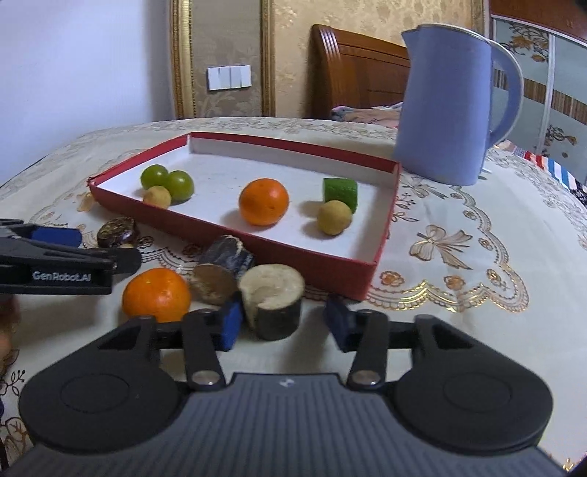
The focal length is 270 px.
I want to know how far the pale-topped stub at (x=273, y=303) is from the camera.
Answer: Approximately 122 millimeters
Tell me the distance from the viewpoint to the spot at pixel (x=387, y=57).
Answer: Approximately 1208 millimeters
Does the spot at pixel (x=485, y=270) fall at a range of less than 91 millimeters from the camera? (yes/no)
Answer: No
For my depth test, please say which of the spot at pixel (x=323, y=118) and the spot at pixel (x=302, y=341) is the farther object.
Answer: The spot at pixel (x=323, y=118)
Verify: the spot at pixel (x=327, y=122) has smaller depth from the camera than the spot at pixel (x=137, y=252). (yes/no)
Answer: No
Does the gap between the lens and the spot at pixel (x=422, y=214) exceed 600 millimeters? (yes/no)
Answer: No
